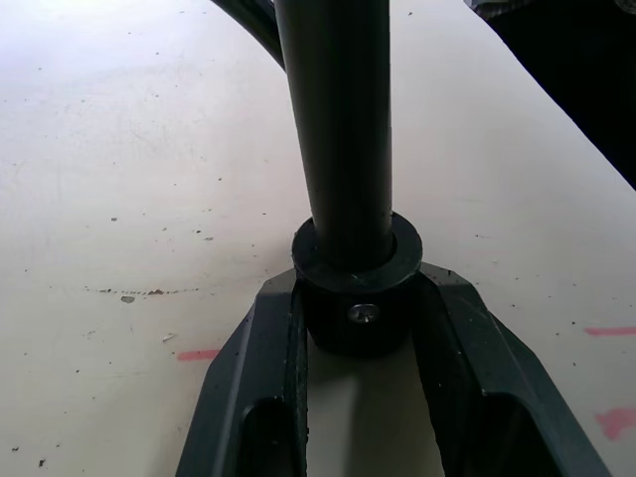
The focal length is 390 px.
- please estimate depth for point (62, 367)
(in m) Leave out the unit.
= 0.100
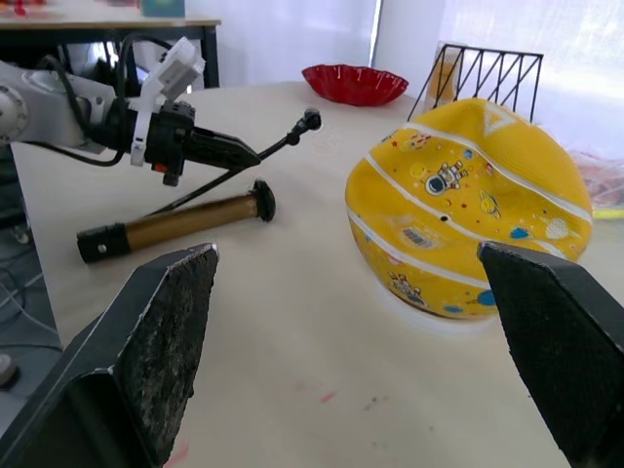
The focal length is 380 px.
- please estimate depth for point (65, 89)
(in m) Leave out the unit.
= 0.303
